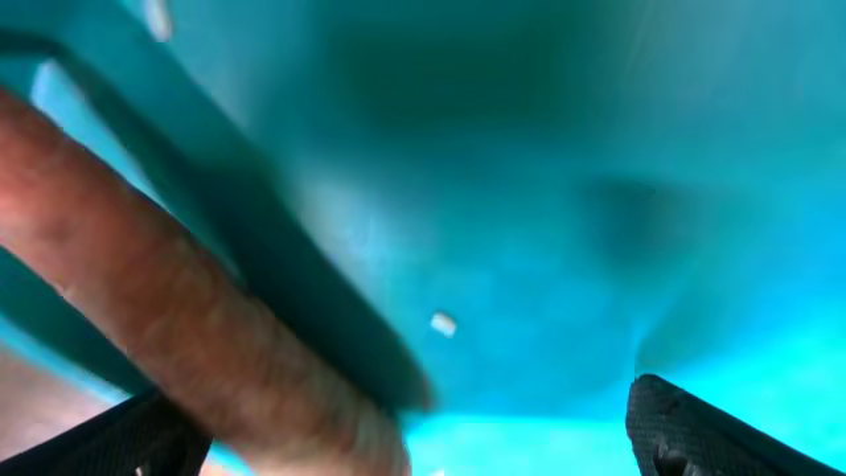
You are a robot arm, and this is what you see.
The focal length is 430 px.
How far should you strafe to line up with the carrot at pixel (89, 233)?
For the carrot at pixel (89, 233): 1.8 in left.
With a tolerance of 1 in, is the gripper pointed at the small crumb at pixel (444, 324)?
Yes.
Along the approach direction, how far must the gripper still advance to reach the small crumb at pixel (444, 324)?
Still 0.2 in.
